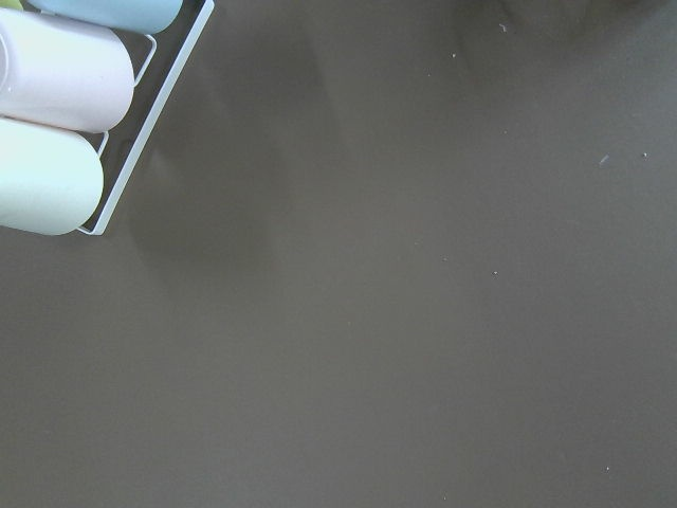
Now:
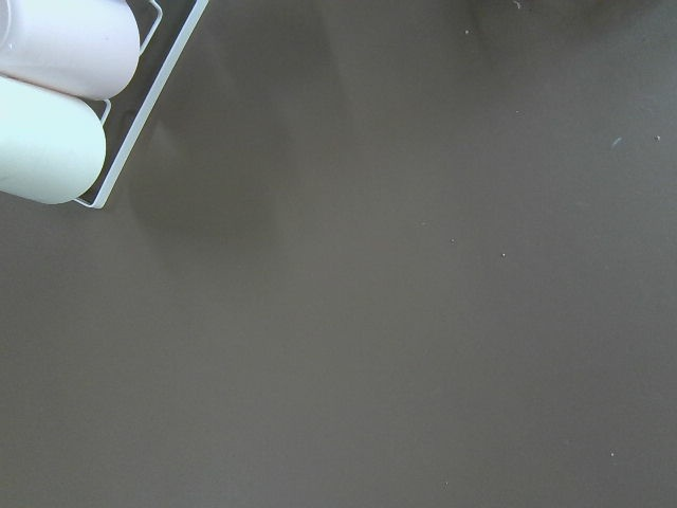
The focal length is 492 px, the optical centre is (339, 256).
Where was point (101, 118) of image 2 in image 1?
[97, 149]
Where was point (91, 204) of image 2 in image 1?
[91, 231]
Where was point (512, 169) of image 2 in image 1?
[501, 189]
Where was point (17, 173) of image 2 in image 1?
[18, 209]
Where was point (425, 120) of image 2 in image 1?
[415, 142]
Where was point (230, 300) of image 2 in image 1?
[228, 322]
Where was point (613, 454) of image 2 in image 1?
[607, 468]
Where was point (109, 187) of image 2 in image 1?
[109, 213]
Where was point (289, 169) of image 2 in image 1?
[283, 193]
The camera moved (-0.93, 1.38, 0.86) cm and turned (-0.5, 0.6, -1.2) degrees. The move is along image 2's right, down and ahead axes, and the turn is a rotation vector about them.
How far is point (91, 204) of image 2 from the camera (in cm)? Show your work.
Match in image 1: (91, 231)
Lens distortion: small
Without the rotation = (91, 231) rotated by (0.5, -0.6, 1.2) degrees = (85, 221)
Shift in y = 221 − 204 = 17 px
Pixels from centre = 221 − 256 = -35 px
Depth = (focal length × move down − pixels from centre × move ahead) ÷ shift = (492 × 1.38 − (-35) × 0.86) ÷ 17 = (678.96 − (-30.1)) ÷ 17 = 709.06 ÷ 17 = 41.7 cm
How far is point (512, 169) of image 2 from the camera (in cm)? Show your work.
Match in image 1: (501, 189)
Lens distortion: small
Without the rotation = (501, 189) rotated by (0.5, -0.6, 1.2) degrees = (497, 188)
Shift in y = 188 − 169 = 19 px
Pixels from centre = 188 − 256 = -68 px
Depth = (focal length × move down − pixels from centre × move ahead) ÷ shift = (492 × 1.38 − (-68) × 0.86) ÷ 19 = (678.96 − (-58.48)) ÷ 19 = 737.44 ÷ 19 = 38.8 cm
